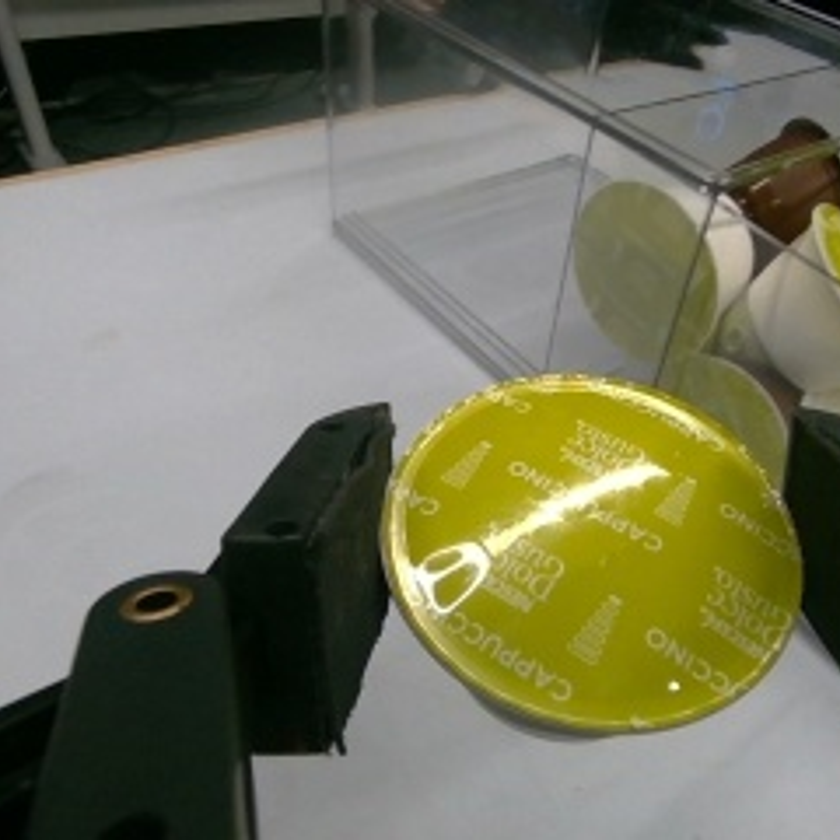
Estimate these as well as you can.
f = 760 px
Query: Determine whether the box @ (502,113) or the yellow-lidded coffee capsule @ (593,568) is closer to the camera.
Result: The yellow-lidded coffee capsule.
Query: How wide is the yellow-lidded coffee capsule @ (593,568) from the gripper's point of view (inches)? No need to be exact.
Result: 2 inches.
